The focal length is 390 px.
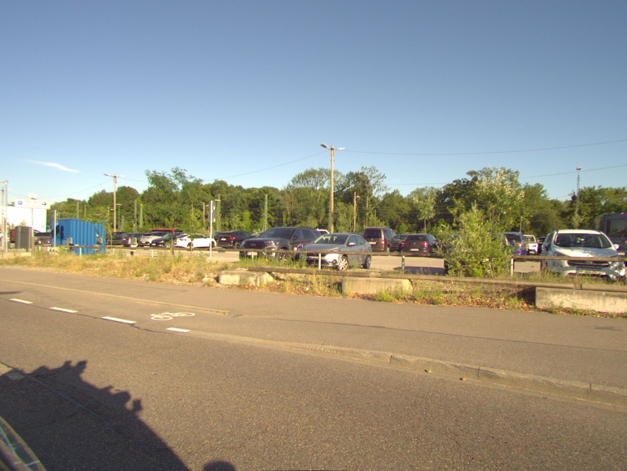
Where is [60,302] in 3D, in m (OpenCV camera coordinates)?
(-6.26, 1.60, 9.62)

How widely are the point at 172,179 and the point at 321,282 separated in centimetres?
924

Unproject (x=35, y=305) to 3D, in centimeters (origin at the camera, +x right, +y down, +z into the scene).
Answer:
(-650, 160, 910)

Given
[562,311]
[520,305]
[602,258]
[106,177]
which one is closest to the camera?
[562,311]

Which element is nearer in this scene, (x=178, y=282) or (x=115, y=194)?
(x=178, y=282)

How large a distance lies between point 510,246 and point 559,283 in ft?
7.86

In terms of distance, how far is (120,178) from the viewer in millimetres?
47750

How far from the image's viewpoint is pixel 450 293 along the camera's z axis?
9228mm

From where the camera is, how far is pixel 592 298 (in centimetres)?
727

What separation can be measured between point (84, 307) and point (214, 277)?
435 cm

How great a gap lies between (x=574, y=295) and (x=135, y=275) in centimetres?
1314

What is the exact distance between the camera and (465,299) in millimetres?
8157

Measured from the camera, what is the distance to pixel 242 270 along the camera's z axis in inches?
476

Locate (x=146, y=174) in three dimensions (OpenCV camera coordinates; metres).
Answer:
(-7.28, -2.56, 16.98)

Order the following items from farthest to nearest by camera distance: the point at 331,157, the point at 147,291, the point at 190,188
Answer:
the point at 331,157
the point at 190,188
the point at 147,291

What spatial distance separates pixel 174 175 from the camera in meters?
16.7

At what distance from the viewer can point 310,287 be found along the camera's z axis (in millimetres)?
10567

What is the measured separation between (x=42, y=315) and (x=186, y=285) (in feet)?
14.8

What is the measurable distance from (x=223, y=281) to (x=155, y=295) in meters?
2.11

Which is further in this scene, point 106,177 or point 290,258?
point 106,177

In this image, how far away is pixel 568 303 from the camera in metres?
7.27

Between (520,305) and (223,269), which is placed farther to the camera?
(223,269)

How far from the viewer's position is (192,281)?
1248 centimetres
